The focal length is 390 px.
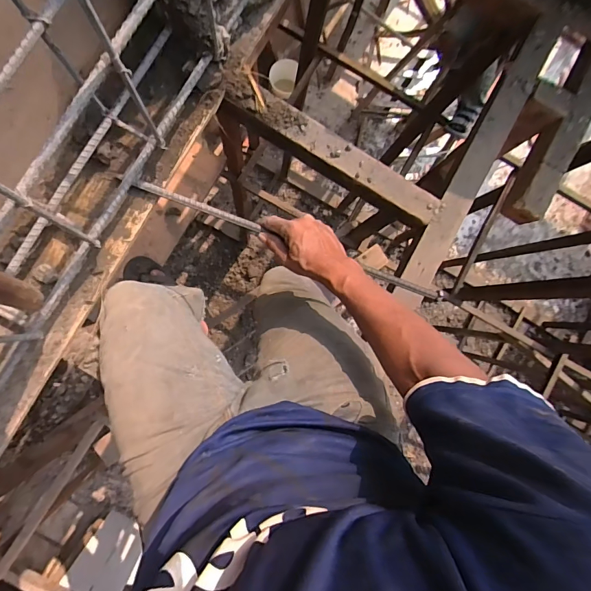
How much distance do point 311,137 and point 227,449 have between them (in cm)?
47.9

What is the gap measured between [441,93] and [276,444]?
69.58 inches

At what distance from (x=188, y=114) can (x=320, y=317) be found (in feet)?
1.252

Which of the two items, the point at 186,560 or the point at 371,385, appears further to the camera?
the point at 371,385

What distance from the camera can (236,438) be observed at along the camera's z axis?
459mm

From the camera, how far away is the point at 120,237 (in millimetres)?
579

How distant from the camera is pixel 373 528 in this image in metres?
0.241

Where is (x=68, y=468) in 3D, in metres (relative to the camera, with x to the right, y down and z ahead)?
(-0.968, 0.738, 1.661)

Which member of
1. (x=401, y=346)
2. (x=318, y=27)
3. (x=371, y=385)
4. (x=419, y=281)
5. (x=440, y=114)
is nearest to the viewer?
(x=401, y=346)

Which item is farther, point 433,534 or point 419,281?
point 419,281

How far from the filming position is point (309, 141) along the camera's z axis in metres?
0.624

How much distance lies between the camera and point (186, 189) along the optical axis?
1.652m

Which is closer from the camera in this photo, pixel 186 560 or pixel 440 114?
pixel 186 560

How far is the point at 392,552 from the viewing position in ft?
0.723

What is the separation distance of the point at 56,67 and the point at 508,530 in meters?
0.631

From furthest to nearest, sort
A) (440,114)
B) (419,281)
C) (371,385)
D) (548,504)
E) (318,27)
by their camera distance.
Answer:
(440,114)
(318,27)
(419,281)
(371,385)
(548,504)

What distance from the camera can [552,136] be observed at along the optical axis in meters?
0.676

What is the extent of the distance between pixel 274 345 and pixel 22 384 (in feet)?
1.225

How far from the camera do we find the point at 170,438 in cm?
48.2

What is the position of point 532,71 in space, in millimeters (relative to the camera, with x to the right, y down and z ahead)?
(413, -389, 668)

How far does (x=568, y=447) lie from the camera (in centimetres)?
28.0

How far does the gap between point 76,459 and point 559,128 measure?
2.013 meters

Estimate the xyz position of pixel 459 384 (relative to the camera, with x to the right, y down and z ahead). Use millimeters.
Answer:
(162, 87, 388)
